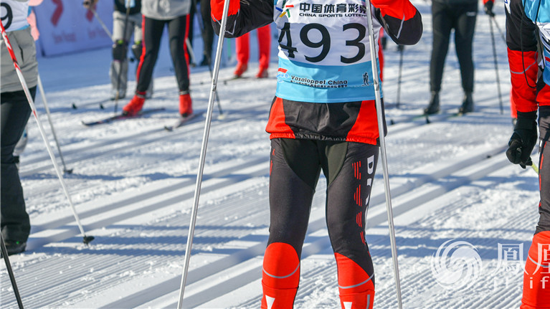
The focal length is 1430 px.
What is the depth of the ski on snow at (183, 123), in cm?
1396.9
